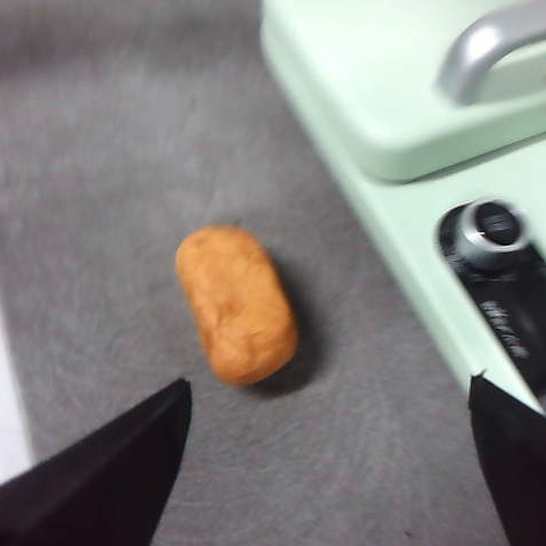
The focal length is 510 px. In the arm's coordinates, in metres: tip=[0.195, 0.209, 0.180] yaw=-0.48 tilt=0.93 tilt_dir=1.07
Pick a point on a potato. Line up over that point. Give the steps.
Potato: at (228, 278)
Going straight down, the gripper lands at: (315, 497)
Error right in the image ≈ -0.049 m
Error up in the image ≈ 0.095 m
Image right, in the arm's axes = (cos(yaw), sin(yaw)) = (cos(-0.48), sin(-0.48)) = (0.887, -0.462)
Image up, in the arm's axes = (-sin(yaw), cos(yaw)) = (0.462, 0.887)
Move = error right × image right + error up × image up = -0.049 × (0.887, -0.462) + 0.095 × (0.462, 0.887) = (0.000, 0.107) m
New position = tip + move = (0.195, 0.209) + (0.000, 0.107) = (0.195, 0.316) m
Distance to move = √(0.000² + 0.107²) = 0.107 m
Already lined up (within 0.02 m)? 0.107 ≥ 0.02, so no
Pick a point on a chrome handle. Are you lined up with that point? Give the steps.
Chrome handle: at (519, 25)
Going straight down, the gripper lands at: (315, 497)
Error right in the image ≈ 0.090 m
Error up in the image ≈ 0.193 m
Image right, in the arm's axes = (cos(yaw), sin(yaw)) = (cos(-0.48), sin(-0.48)) = (0.887, -0.462)
Image up, in the arm's axes = (-sin(yaw), cos(yaw)) = (0.462, 0.887)
Move = error right × image right + error up × image up = 0.090 × (0.887, -0.462) + 0.193 × (0.462, 0.887) = (0.169, 0.130) m
New position = tip + move = (0.195, 0.209) + (0.169, 0.130) = (0.364, 0.339) m
Distance to move = √(0.169² + 0.130²) = 0.213 m
Lined up (within 0.02 m)? 0.213 ≥ 0.02, so no
